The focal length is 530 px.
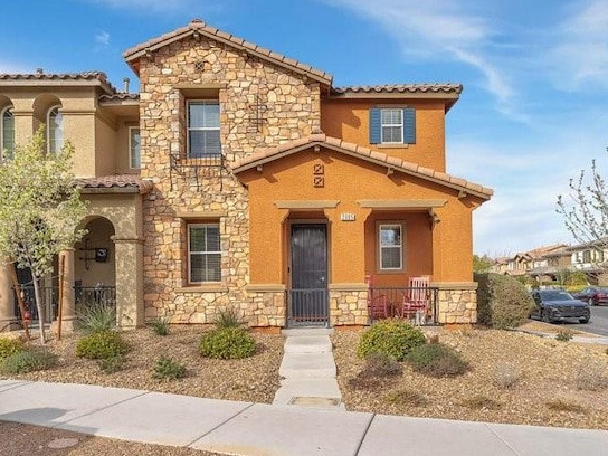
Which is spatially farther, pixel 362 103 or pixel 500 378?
pixel 362 103

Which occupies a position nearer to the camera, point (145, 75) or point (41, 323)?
point (41, 323)

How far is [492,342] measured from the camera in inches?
434

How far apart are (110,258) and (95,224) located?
1206mm

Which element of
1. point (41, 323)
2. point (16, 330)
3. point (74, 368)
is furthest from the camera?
point (16, 330)

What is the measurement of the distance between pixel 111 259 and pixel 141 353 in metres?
6.40

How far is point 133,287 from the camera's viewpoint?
541 inches

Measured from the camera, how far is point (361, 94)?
1531 centimetres

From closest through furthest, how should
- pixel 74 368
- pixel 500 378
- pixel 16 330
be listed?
pixel 500 378
pixel 74 368
pixel 16 330

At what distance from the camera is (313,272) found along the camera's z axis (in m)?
14.2

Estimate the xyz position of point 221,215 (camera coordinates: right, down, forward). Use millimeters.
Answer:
(-2221, -347, 14329)

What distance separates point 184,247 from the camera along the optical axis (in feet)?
47.7

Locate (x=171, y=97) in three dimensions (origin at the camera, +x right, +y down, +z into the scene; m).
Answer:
(-3.61, -3.55, 14.52)

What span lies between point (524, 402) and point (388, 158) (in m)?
7.04

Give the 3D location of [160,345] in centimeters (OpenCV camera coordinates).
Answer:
(-298, 245, 1096)

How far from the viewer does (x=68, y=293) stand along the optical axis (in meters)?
13.4

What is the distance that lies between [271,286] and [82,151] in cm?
695

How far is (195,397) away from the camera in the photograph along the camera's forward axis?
7798 mm

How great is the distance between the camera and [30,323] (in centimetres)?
1462

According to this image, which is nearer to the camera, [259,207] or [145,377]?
[145,377]

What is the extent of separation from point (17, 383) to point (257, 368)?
12.7 ft

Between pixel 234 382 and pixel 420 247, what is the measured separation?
811 cm

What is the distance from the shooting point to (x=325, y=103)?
1546cm
